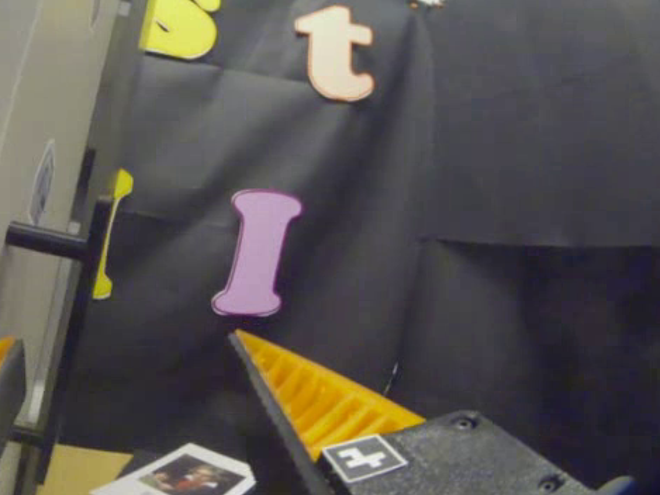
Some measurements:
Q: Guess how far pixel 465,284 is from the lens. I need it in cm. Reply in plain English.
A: I'd say 95.5 centimetres.
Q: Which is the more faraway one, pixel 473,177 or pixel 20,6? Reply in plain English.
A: Pixel 473,177 is more distant.
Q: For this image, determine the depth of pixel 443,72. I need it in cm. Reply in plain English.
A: Roughly 99.7 centimetres.
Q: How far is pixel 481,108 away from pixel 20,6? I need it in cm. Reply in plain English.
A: Roughly 97.0 centimetres.
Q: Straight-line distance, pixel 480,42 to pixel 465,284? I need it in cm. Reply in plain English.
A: My estimate is 58.3 centimetres.
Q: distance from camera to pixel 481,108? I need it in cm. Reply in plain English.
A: Its depth is about 92.4 centimetres.
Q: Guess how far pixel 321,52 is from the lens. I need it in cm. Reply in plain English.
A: Roughly 89.9 centimetres from the viewpoint.
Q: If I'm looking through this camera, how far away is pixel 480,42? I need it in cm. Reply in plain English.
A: 91.1 centimetres, roughly.
